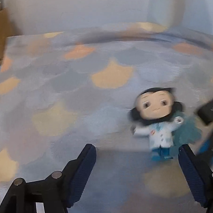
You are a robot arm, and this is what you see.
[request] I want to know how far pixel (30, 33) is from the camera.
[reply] 310 mm
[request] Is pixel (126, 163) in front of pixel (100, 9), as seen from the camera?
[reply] yes
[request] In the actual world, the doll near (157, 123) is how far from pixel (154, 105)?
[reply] 17 mm
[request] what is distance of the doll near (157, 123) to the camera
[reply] 124 mm
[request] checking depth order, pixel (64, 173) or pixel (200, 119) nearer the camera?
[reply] pixel (64, 173)
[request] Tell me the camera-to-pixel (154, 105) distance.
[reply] 122 mm
